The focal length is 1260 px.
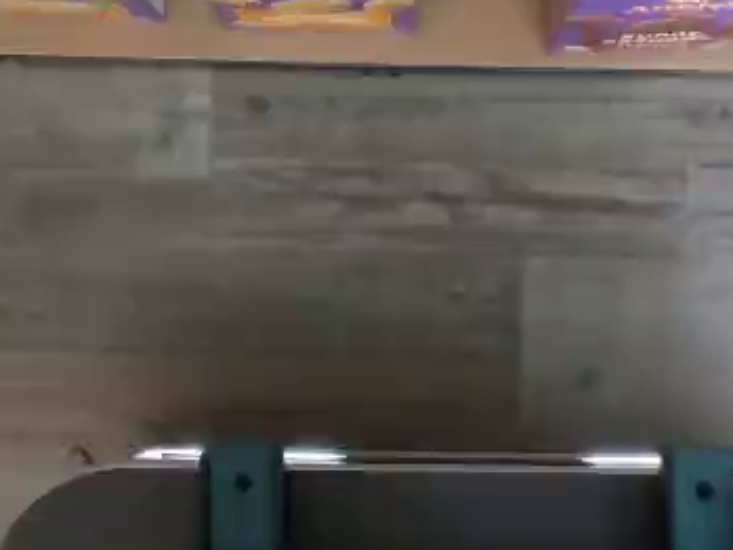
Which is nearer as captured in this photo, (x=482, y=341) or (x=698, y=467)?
(x=698, y=467)

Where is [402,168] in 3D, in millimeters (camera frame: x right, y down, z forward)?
(28, -84, 1004)

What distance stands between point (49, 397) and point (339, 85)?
0.341 meters

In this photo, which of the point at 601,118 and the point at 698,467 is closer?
the point at 698,467

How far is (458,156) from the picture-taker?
39.43 inches

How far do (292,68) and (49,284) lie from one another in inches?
10.25

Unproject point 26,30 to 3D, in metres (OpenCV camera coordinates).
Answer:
(-0.253, -0.182, 0.950)

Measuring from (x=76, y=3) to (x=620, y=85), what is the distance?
418 mm

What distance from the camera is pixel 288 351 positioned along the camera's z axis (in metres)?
1.008

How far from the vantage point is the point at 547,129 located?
99.8 centimetres

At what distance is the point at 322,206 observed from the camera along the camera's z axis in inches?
39.66

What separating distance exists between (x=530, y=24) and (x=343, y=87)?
0.165 m

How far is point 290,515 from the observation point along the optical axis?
675 millimetres

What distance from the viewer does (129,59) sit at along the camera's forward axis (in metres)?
1.014

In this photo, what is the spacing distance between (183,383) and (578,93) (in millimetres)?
389

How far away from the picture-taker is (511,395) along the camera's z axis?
0.999 metres

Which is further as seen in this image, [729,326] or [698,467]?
[729,326]

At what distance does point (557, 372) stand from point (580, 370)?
0.060 feet

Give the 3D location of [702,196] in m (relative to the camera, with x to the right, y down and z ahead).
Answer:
(0.264, -0.062, 0.992)

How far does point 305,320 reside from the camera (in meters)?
1.008

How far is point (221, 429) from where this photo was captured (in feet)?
3.313
